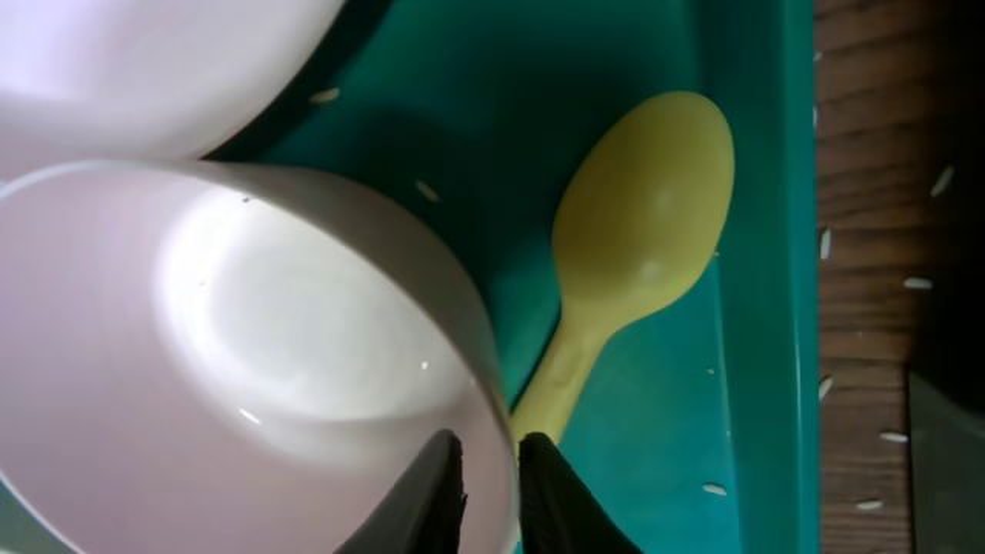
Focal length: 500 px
1. If this photo were rotated 90 degrees counterclockwise, would the bowl at (231, 339) end up nearer the top or bottom?
Bottom.
2. Dragging the bowl at (231, 339) to the right in the image: toward the centre or away from the centre?
Toward the centre.
